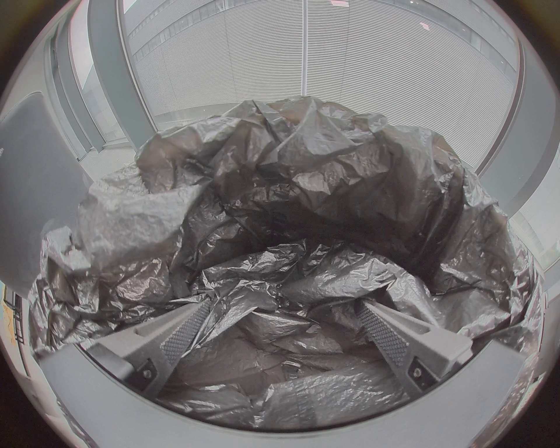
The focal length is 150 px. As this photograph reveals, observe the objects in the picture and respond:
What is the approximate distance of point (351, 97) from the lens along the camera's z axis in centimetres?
30.0
